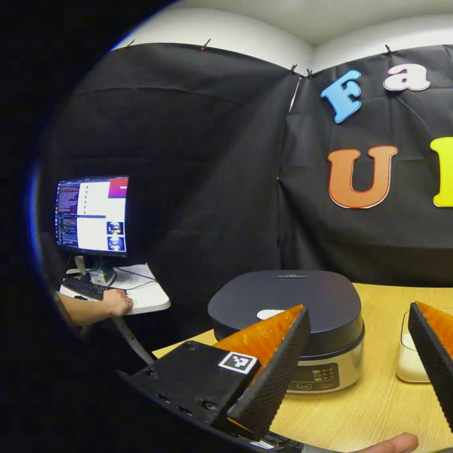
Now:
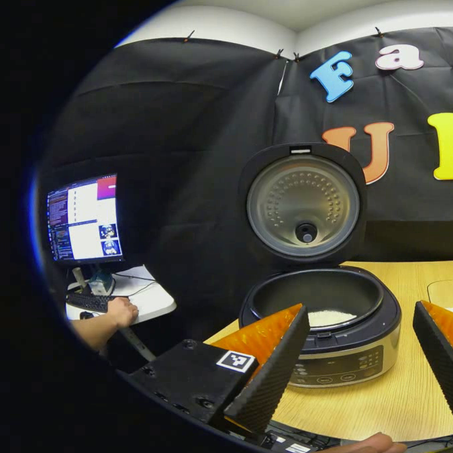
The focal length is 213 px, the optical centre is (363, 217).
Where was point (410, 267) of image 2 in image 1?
[403, 291]
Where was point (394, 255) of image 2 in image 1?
[389, 279]
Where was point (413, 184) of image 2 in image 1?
[412, 210]
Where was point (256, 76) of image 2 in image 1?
[268, 92]
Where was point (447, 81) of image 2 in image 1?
[452, 103]
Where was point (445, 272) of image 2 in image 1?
[436, 299]
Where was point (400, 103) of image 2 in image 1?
[404, 126]
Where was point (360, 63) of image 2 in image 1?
[368, 83]
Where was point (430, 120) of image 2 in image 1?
[433, 144]
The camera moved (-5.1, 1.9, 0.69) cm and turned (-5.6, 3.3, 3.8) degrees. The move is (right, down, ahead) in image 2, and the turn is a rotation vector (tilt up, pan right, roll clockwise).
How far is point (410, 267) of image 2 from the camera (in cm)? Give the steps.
In image 1: (403, 291)
Lens distortion: too large to triangulate
Depth by eye ≈ 68.9 cm
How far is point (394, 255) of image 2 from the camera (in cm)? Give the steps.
In image 1: (389, 279)
Lens distortion: too large to triangulate
Depth by eye ≈ 78.0 cm
